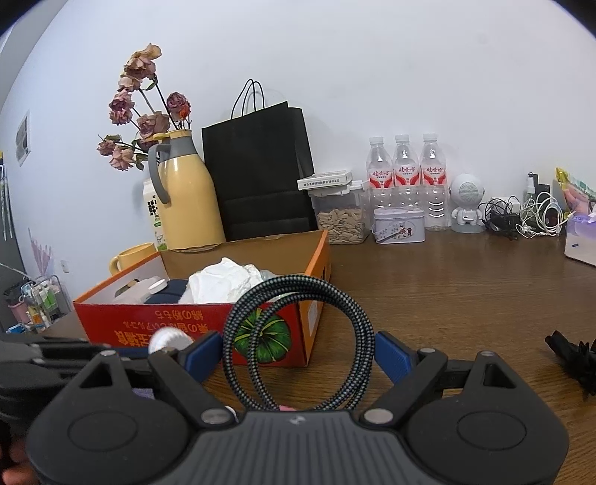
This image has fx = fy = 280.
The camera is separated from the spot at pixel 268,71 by 58.9 cm.
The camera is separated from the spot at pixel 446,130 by 52.9 cm.
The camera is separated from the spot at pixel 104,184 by 91.1 cm.
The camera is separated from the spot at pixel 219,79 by 63.1 cm.
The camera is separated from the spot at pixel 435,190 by 54.5 cm.
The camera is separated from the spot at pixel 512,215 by 46.9 cm.
